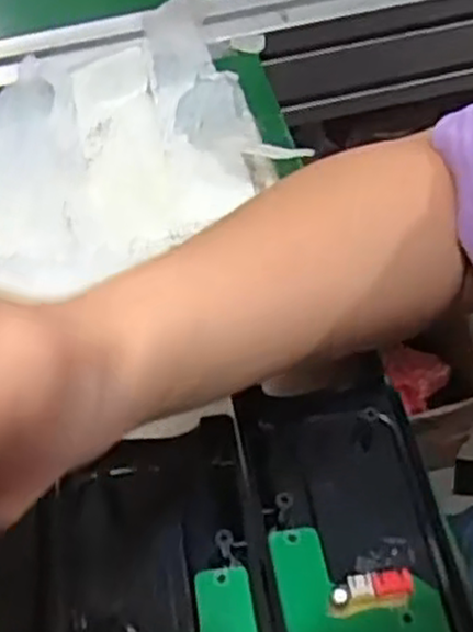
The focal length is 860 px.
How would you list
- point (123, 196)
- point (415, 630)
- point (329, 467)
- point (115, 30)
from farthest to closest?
1. point (115, 30)
2. point (123, 196)
3. point (329, 467)
4. point (415, 630)

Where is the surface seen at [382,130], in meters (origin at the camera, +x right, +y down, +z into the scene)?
(0.096, -0.123, 0.569)

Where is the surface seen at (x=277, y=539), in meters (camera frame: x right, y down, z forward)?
(0.014, 0.078, 0.308)

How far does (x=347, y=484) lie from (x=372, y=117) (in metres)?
0.304

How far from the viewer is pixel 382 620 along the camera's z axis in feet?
0.964

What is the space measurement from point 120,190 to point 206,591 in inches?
7.79

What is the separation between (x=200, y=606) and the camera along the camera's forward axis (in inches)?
11.71

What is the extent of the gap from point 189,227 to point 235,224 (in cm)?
10.4

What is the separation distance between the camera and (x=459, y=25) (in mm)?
520

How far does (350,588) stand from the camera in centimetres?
29.5

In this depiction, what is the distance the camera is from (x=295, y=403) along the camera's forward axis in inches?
13.44

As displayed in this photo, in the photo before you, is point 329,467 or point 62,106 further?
point 62,106

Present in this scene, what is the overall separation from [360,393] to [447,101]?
0.947ft

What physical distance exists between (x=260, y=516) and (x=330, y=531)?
0.028m

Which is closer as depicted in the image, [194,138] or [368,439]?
[368,439]

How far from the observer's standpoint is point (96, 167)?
0.422 metres

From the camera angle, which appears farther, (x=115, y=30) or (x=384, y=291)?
(x=115, y=30)

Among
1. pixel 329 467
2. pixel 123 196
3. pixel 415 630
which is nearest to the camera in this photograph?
pixel 415 630

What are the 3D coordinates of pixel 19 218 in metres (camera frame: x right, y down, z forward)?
(-0.103, -0.046, 0.404)

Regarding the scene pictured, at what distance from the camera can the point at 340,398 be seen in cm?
34.6

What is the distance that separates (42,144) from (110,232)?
77mm

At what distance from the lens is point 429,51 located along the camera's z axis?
0.530 metres

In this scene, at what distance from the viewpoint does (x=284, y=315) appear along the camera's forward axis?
27.0 cm
